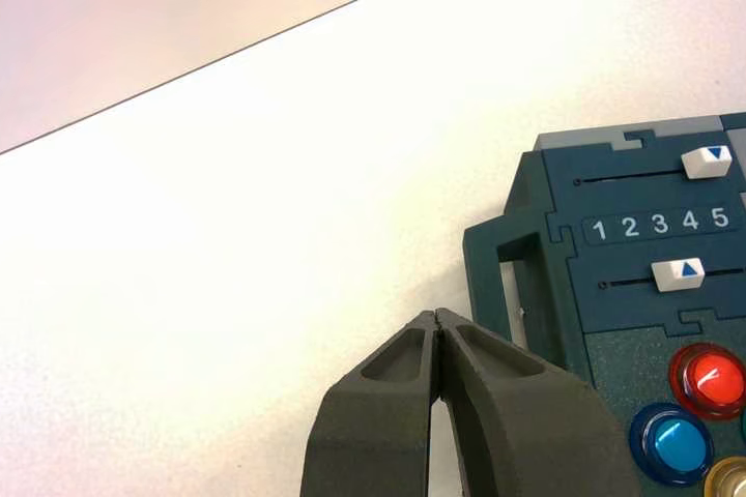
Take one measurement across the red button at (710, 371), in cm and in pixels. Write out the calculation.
True span ≈ 3.3 cm
Edge pixels: (710, 343), (710, 419)
Span in the image = 419 - 343 = 76 px
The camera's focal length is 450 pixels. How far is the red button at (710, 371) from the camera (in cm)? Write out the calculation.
Distance = focal length · true span / span in the image = 450 · 3.3 / 76 = 19.5 cm
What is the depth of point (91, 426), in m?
0.288
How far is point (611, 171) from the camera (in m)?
0.235
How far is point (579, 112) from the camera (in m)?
0.352
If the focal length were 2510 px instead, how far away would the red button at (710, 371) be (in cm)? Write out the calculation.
Distance = focal length · true span / span in the image = 2510 · 3.3 / 76 = 109.0 cm
